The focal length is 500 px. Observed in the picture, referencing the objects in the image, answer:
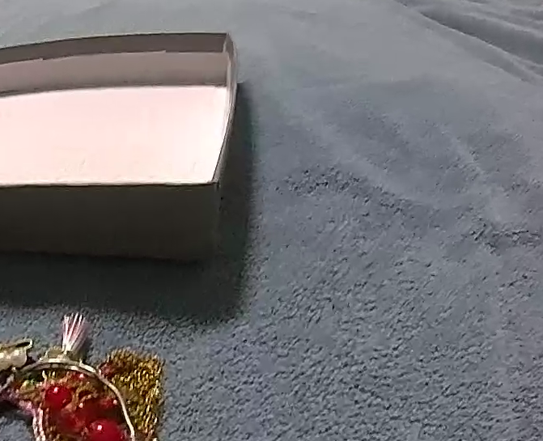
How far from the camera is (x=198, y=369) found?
0.154 m

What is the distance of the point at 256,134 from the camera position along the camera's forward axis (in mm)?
276

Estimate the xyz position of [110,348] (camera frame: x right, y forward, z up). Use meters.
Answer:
(-0.054, 0.158, -0.043)

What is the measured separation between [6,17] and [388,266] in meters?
0.646

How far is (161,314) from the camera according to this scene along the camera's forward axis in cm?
17.3

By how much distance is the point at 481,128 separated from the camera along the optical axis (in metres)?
0.318

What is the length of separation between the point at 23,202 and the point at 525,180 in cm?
26.9

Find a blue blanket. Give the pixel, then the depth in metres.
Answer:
(409,286), 0.194 metres

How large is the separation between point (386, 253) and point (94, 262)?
121 mm

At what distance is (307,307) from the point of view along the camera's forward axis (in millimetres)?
180

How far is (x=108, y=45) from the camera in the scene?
0.321 m

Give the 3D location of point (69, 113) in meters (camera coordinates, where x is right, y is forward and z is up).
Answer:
(-0.123, 0.297, 0.072)

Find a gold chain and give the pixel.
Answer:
(139, 382)

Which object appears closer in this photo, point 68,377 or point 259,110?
point 68,377

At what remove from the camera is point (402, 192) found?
24.6 cm

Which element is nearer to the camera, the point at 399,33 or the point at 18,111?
the point at 18,111

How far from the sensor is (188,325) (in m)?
0.170

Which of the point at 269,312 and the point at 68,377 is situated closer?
the point at 68,377
